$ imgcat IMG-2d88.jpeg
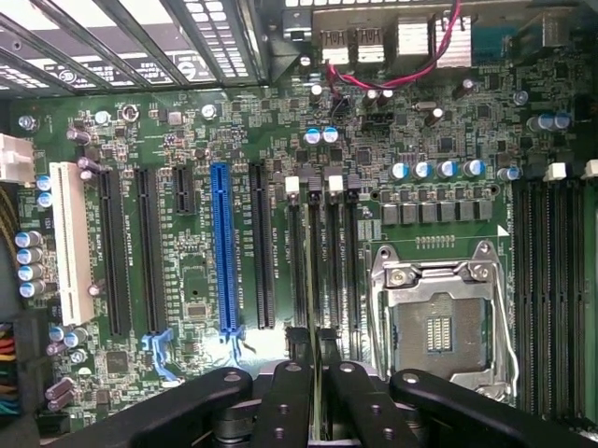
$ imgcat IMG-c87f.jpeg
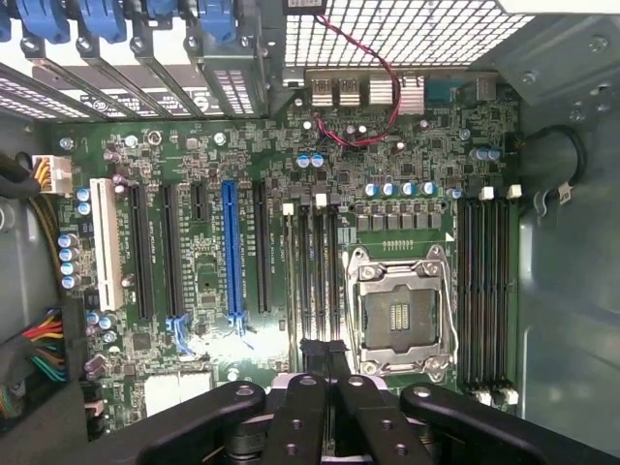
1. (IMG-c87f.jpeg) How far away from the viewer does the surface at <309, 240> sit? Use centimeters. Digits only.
26.5
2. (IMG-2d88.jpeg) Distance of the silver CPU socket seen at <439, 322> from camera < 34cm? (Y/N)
Y
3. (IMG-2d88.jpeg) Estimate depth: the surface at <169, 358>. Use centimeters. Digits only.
20.6
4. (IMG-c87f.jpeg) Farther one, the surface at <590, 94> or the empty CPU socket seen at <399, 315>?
empty CPU socket seen at <399, 315>
